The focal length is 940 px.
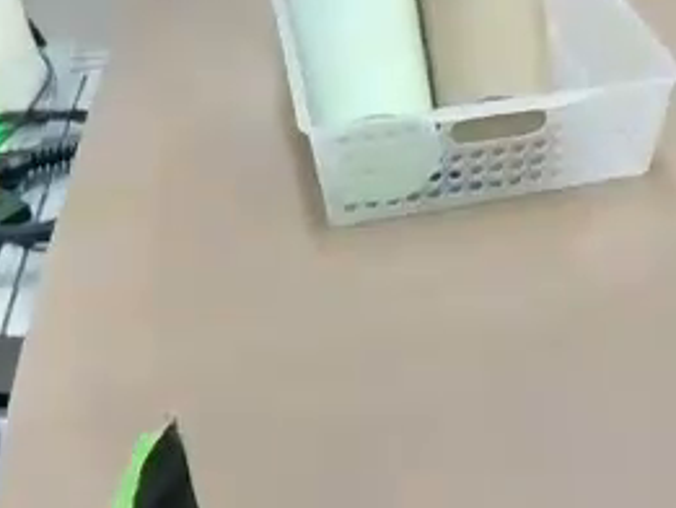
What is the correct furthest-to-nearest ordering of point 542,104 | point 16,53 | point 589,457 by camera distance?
point 16,53, point 542,104, point 589,457

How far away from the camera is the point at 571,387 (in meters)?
0.414

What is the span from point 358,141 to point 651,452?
0.215 m

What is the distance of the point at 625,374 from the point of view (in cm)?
41.5

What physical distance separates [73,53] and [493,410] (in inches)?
31.50

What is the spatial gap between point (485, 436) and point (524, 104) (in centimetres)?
17.9

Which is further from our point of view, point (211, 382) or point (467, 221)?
point (467, 221)

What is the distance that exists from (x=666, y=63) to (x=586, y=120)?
55 millimetres

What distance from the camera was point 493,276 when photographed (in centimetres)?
48.1

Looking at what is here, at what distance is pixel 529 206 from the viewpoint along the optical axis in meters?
0.523

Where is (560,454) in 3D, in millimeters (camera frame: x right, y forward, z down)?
(92, 385, 86)

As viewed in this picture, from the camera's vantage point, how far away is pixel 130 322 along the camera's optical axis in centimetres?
48.2

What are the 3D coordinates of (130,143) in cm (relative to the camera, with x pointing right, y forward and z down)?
(-14.0, 62.3, -7.2)

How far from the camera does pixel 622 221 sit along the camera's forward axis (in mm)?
502

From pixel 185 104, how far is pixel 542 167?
0.884 feet

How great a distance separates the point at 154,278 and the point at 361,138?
136 millimetres

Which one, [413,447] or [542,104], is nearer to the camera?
[413,447]

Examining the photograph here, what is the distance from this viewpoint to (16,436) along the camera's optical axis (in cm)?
42.4

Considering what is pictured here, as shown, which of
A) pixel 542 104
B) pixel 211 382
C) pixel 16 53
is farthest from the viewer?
pixel 16 53

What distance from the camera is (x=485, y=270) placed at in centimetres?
48.4

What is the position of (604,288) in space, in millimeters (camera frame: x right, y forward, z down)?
(134, 462, 19)

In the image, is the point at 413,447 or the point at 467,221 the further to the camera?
the point at 467,221

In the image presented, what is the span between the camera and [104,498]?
1.287 feet
